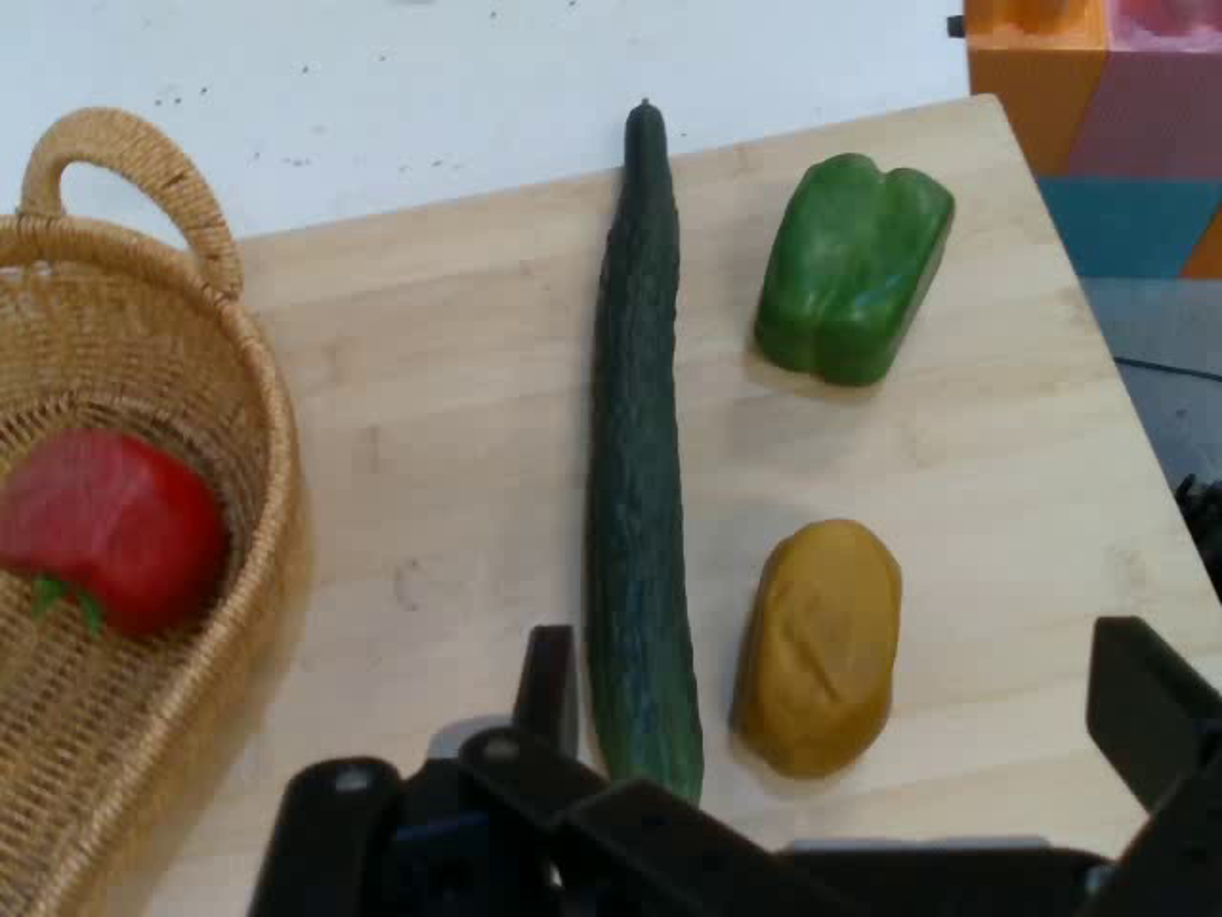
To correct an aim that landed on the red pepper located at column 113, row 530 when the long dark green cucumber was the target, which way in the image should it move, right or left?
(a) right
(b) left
(a) right
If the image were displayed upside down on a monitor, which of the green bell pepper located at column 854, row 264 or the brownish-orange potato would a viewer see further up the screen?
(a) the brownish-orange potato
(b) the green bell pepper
(a) the brownish-orange potato
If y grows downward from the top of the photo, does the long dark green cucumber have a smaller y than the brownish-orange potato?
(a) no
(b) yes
(b) yes
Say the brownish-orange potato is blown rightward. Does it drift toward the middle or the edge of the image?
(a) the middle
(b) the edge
(b) the edge
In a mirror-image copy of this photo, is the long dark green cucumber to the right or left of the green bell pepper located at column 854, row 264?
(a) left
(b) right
(b) right
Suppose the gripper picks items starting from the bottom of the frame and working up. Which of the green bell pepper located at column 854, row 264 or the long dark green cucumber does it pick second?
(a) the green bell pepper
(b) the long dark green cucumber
(a) the green bell pepper
